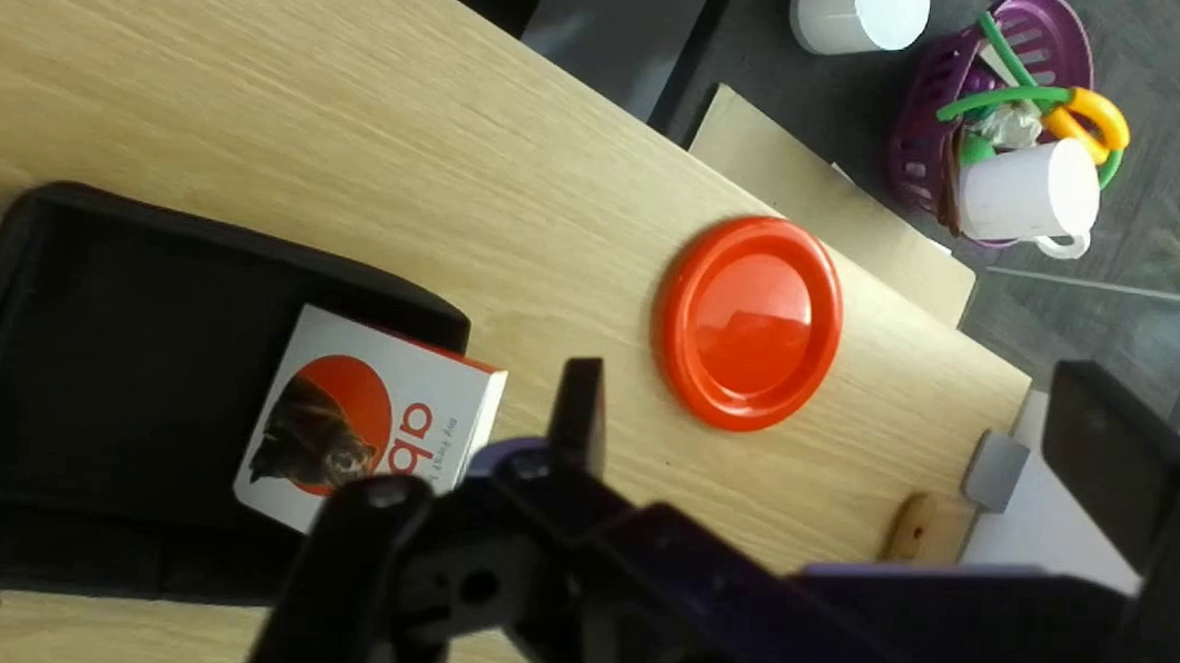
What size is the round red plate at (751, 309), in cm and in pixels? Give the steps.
Physical span ≈ 13.5 cm
Edges: (750, 217), (750, 429)
Apparent span = 429 − 217 = 212 px
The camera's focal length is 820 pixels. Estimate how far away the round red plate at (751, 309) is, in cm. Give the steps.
Distance from the camera = focal length × physical span ÷ apparent span = 820 × 13.5 ÷ 212 = 52.2 cm
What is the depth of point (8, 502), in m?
0.33
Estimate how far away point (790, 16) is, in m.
0.68
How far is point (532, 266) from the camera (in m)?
0.44
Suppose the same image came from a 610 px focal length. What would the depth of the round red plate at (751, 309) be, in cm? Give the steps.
Distance from the camera = focal length × physical span ÷ apparent span = 610 × 13.5 ÷ 212 = 38.8 cm
